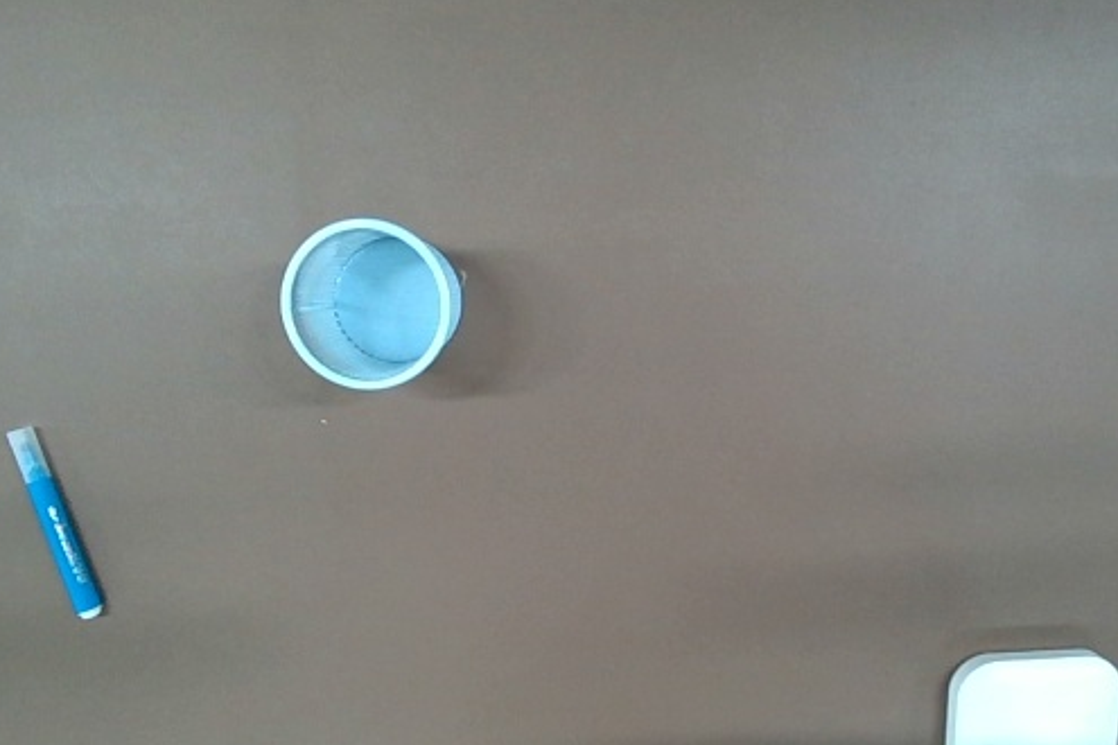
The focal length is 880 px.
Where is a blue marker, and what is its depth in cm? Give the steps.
Pixel: (55, 520)
Edges: (20, 430), (94, 617)
Size in the image = sqrt((94 - 20)**2 + (617 - 430)**2) = 201 px
Actual size ~ 13.2 cm
Depth = focal length * actual size / size in the image = 880 * 13.2 / 201 = 57.8 cm
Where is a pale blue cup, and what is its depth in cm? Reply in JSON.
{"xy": [371, 305], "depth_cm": 54.9}
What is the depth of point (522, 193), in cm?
54.9
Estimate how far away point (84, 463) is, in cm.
57.2
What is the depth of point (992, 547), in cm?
60.3
